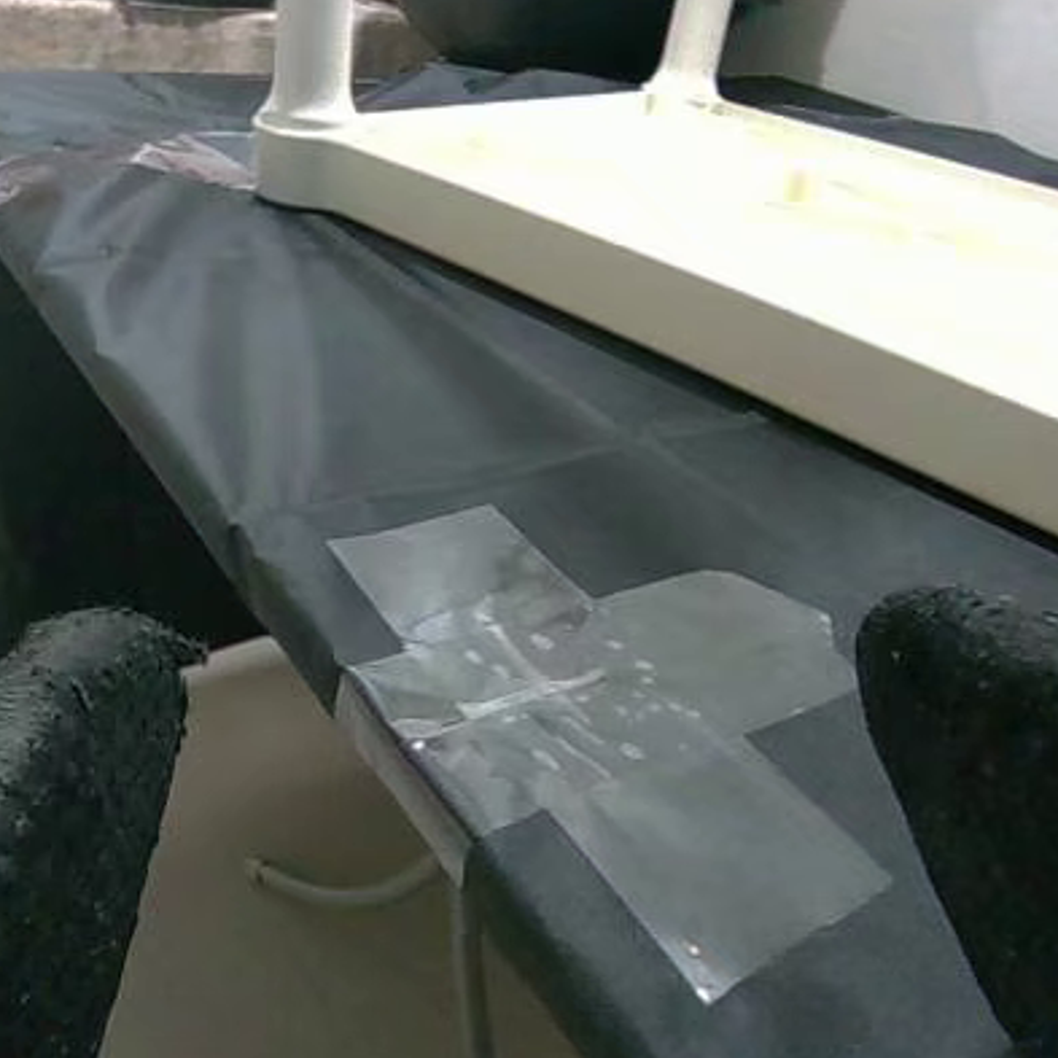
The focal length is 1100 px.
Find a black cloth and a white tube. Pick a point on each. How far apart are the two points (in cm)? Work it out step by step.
Black cloth: at (316, 383), depth ~ 39.3 cm
White tube: at (310, 100), depth ~ 54.3 cm
Gap across the image ~ 16.5 cm
Depth gap = 54.3 - 39.3 = 15.0 cm
Straight-line distance = sqrt(gap across the image**2 + depth gap**2) = sqrt(16.5**2 + 15.0**2) = 22.3 cm
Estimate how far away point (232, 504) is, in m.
0.319
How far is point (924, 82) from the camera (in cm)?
102.8
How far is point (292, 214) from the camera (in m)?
0.552
